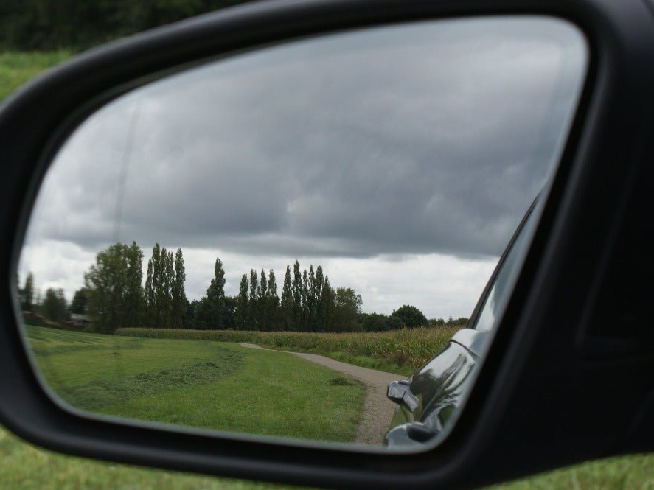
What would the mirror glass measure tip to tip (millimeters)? 170 millimeters
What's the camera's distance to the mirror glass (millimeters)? 380 millimeters
